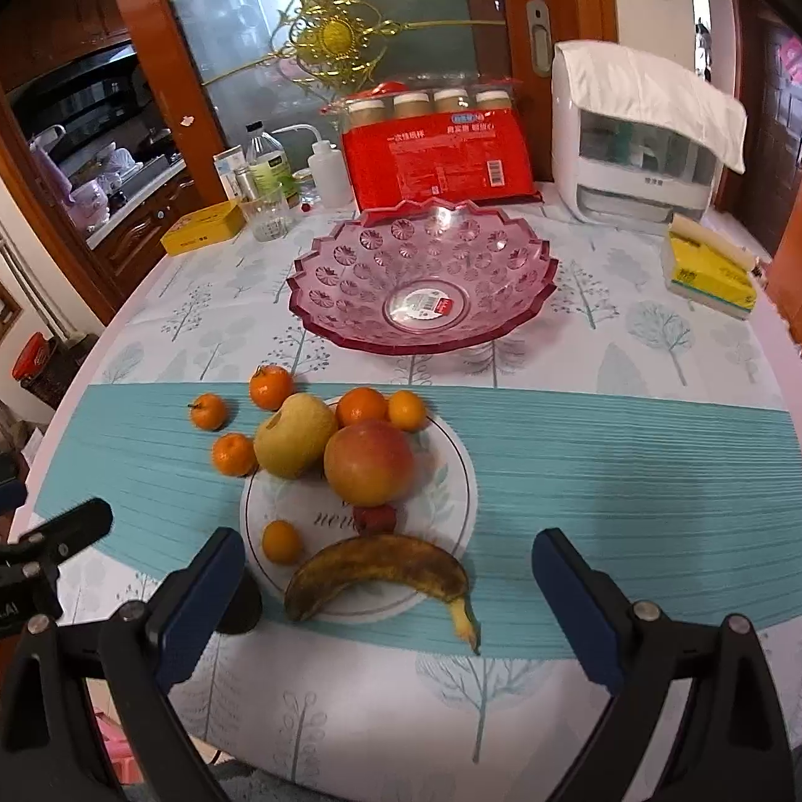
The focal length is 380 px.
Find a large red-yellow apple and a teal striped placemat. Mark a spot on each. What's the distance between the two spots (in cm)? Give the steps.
Large red-yellow apple: pixel (367, 458), depth ≈ 25.7 cm
Teal striped placemat: pixel (683, 500), depth ≈ 24.8 cm
Gap across the image ≈ 27.2 cm
Depth gap = 25.7 - 24.8 = 0.9 cm
Total distance = √(gap across the image² + depth gap²) = √(27.2² + 0.9²) = 27.2 cm
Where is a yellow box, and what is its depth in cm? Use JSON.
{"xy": [213, 224], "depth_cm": 59.7}
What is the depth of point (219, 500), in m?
0.328
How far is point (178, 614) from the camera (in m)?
0.072
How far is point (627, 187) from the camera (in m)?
0.374
